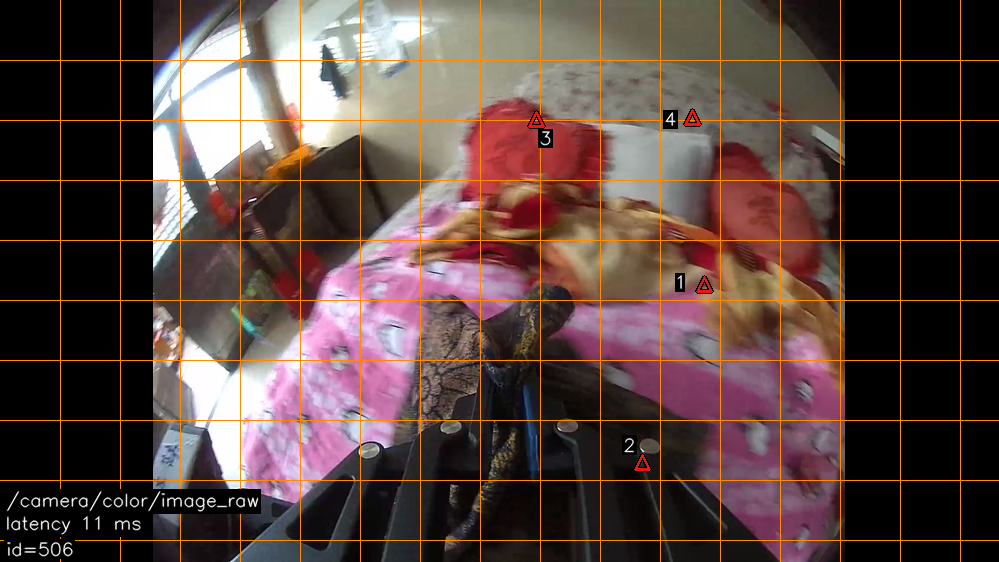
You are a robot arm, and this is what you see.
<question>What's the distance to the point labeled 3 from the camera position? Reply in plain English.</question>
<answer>It's 59.4 cm away.</answer>
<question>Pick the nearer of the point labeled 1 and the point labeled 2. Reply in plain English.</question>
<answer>That would be the point labeled 2.</answer>
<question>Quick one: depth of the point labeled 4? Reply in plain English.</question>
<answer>I'd estimate 44.1 cm.</answer>
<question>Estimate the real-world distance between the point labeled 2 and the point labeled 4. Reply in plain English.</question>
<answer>Roughly 82.4 cm in a straight line.</answer>
